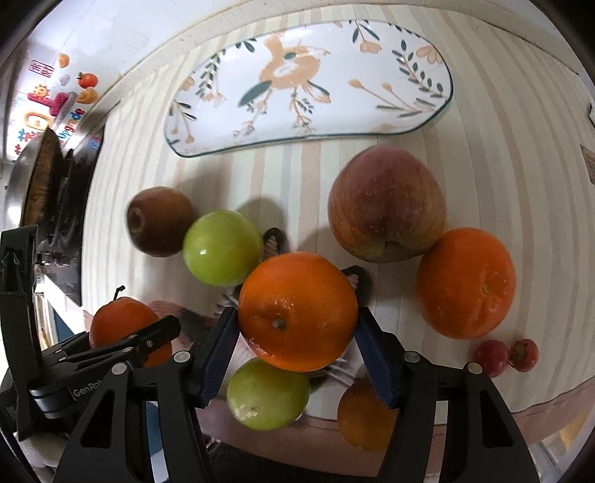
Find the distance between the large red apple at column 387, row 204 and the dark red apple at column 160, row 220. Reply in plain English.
The distance is about 6 inches.
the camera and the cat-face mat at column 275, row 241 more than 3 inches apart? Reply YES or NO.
YES.
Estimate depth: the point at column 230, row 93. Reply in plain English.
The depth is 8 inches.
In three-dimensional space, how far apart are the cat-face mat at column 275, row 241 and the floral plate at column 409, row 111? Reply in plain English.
Around 6 inches.
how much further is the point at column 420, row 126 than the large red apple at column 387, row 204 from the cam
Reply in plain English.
Close to 1 inch.
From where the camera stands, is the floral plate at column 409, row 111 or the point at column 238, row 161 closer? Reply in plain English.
That would be the floral plate at column 409, row 111.
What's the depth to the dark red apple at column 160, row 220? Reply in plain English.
Roughly 6 inches from the viewpoint.
